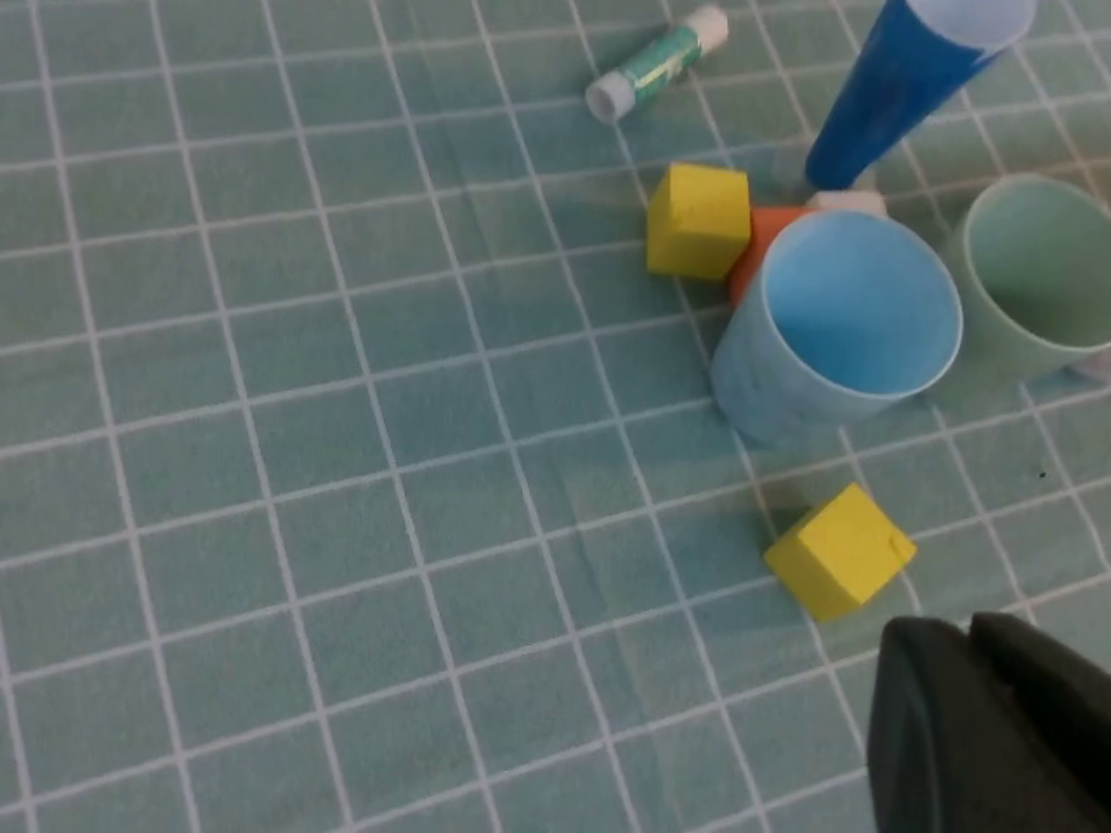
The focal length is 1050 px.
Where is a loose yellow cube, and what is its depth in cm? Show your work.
Location: (842, 549)
Endpoints: (793, 596), (884, 515)
Size in pixels = √((884 - 793)² + (596 - 515)²) = 122 px
True size ≈ 4.8 cm
Depth = focal length × true size / size in pixels = 1050 × 4.8 / 122 = 41.3 cm
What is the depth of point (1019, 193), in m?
0.419
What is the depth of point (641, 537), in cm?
41.8
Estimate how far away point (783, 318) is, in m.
0.448
